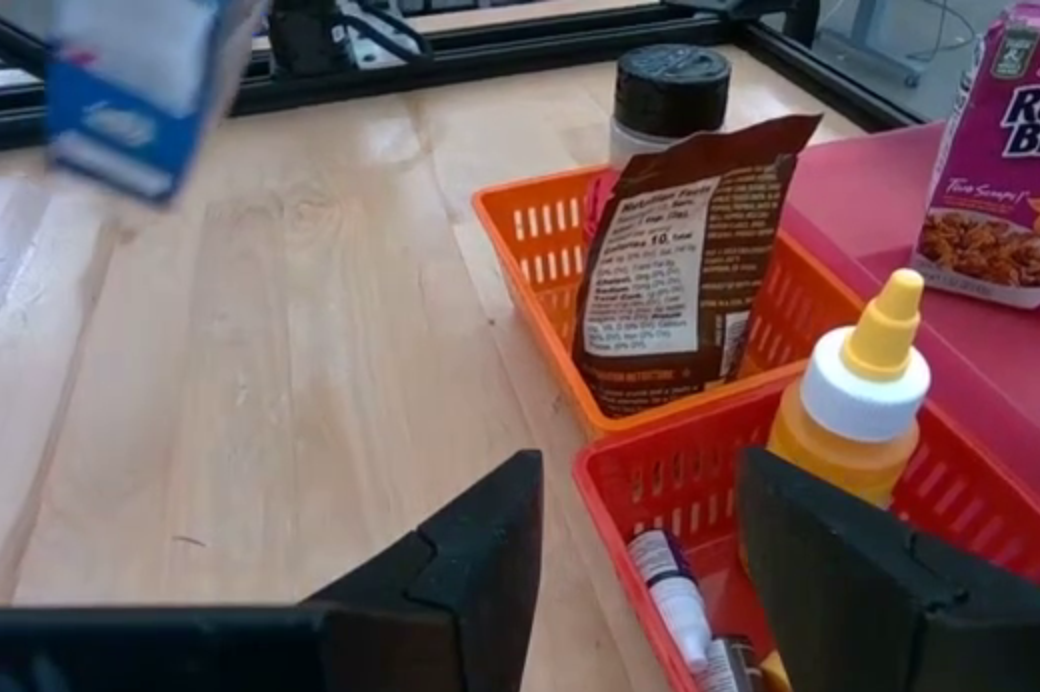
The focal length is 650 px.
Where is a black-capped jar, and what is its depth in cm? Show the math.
Position in the image: (667, 101)
Opposite edges: (615, 106), (727, 106)
Size in pixels = 727 − 615 = 112 px
Physical size ≈ 4.3 cm
Distance = focal length × physical size ÷ size in pixels = 650 × 4.3 ÷ 112 = 25.0 cm
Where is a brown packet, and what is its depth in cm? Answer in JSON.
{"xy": [695, 241], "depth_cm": 20.6}
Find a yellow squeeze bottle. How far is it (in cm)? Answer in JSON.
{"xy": [849, 411], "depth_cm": 14.9}
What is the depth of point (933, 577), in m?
0.063
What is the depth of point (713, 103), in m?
0.243
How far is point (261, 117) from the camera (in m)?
0.488
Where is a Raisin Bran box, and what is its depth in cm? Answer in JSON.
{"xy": [1039, 141], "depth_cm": 26.1}
